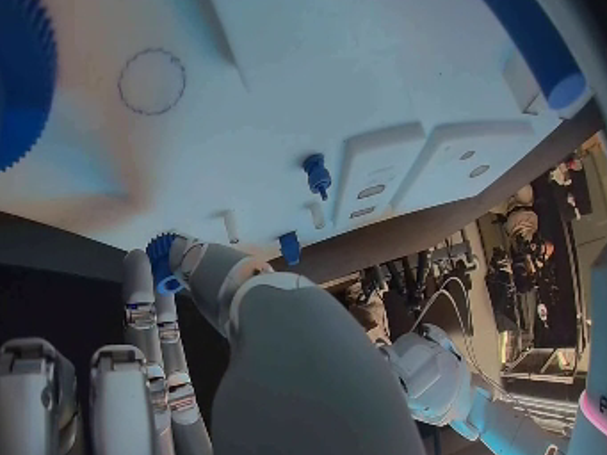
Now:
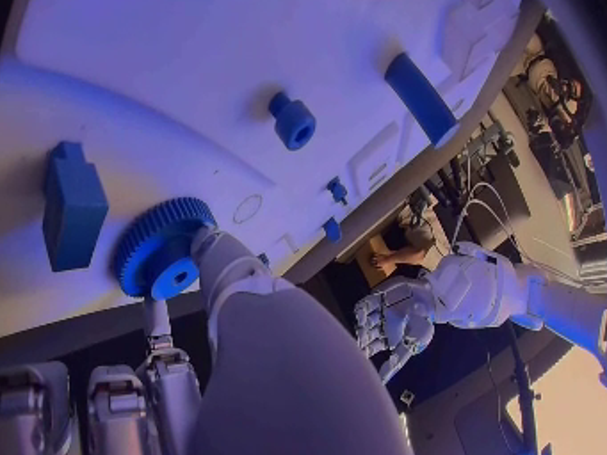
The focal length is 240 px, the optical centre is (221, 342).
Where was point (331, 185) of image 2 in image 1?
[312, 164]
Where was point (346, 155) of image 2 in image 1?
[347, 126]
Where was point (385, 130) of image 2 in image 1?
[405, 127]
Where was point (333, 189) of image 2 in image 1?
[312, 171]
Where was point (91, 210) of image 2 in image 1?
moved
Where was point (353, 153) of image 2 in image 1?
[357, 130]
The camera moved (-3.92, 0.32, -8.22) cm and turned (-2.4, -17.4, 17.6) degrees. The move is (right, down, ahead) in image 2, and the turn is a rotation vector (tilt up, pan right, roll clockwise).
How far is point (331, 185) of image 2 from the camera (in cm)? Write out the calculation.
In image 1: (312, 164)
Lens distortion: too large to triangulate
Estimated depth ≈ 18.4 cm
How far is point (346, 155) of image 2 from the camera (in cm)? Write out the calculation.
In image 1: (347, 126)
Lens distortion: too large to triangulate
Estimated depth ≈ 15.3 cm
